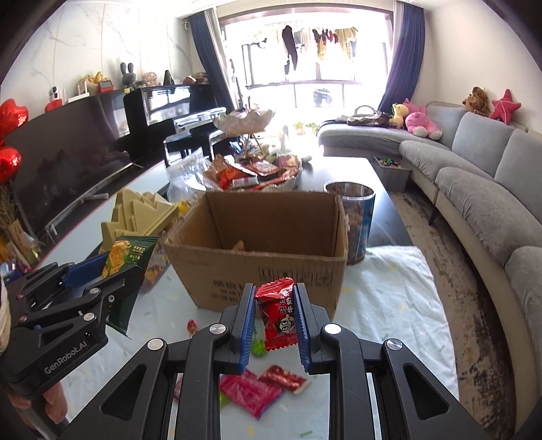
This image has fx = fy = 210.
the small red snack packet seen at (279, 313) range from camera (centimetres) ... 11
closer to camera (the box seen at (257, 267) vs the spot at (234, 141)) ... box seen at (257, 267)
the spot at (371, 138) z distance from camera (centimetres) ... 153
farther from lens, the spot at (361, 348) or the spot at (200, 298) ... spot at (200, 298)
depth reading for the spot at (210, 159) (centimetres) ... 194
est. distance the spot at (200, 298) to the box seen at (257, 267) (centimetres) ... 15
